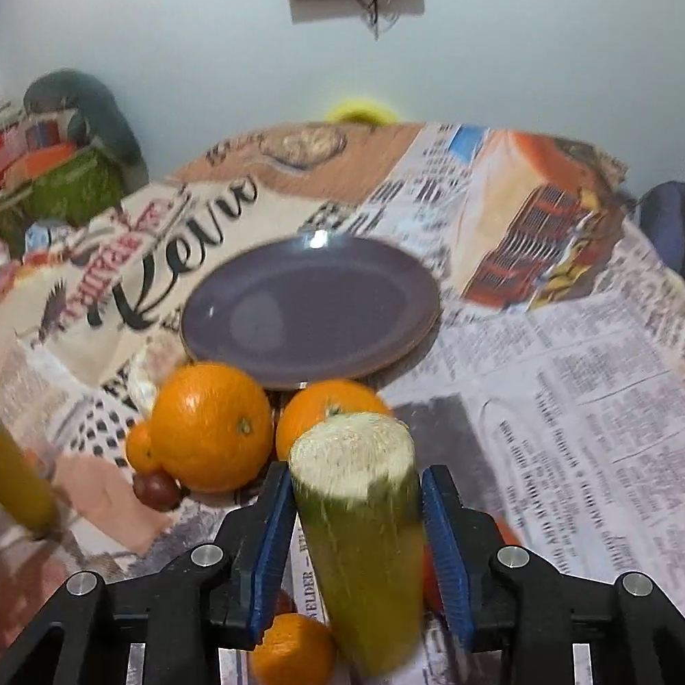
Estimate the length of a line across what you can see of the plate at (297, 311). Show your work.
Real size ≈ 19.3 cm
Edges: (181, 333), (437, 285)
Size in pixels = √((437 - 181)² + (333 - 285)²) = 260 px
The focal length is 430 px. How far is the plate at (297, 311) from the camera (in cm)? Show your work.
Depth = focal length × real size / size in pixels = 430 × 19.3 / 260 = 31.9 cm
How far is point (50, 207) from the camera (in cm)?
110.4
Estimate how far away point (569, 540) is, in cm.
17.8
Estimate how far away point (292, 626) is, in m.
0.139
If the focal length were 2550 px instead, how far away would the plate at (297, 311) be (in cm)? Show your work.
Depth = focal length × real size / size in pixels = 2550 × 19.3 / 260 = 189.3 cm
